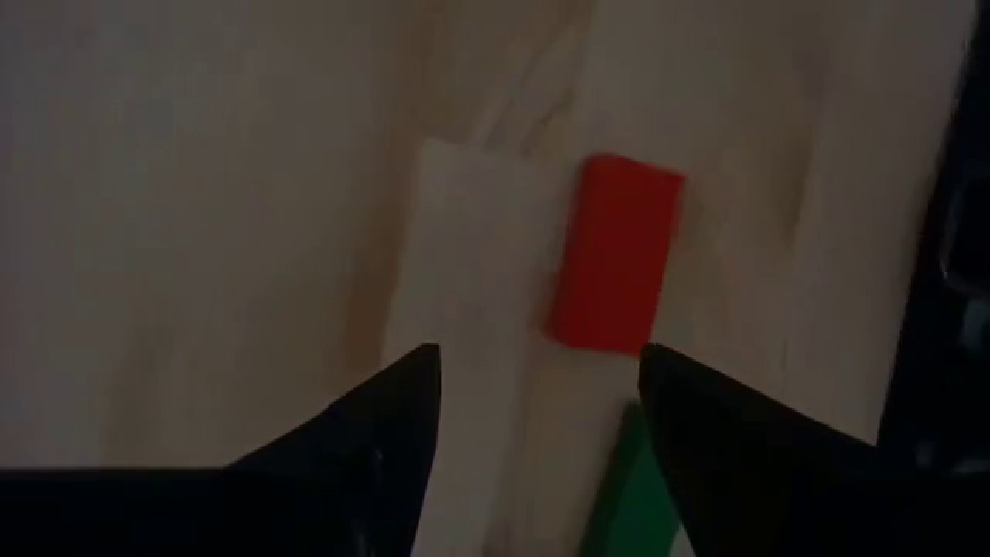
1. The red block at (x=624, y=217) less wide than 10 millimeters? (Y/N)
N.
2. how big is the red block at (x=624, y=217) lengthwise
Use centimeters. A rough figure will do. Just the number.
6
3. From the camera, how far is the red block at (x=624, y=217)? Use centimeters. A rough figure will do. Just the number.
15
